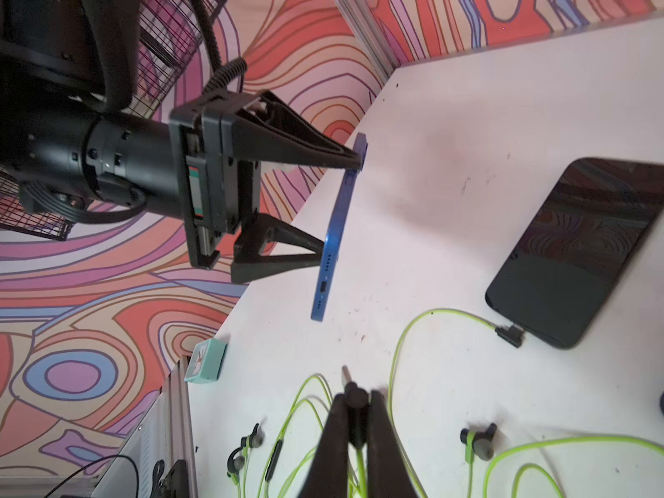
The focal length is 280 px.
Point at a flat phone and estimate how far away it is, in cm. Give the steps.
Pixel: (589, 246)
Edge pixels: (524, 330), (634, 161)
Span in the image = √((634 - 524)² + (330 - 161)²) = 202 px
Real span ≈ 15.3 cm
Distance = focal length × real span / span in the image = 280 × 15.3 / 202 = 21.2 cm
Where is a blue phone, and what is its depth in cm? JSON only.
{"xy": [335, 228], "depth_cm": 15.8}
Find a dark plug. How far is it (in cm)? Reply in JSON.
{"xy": [355, 395], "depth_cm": 8.8}
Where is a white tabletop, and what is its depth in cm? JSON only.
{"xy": [493, 107], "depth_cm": 35.4}
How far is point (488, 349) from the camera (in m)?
0.232
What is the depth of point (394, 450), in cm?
6.9
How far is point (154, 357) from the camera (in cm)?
54.7
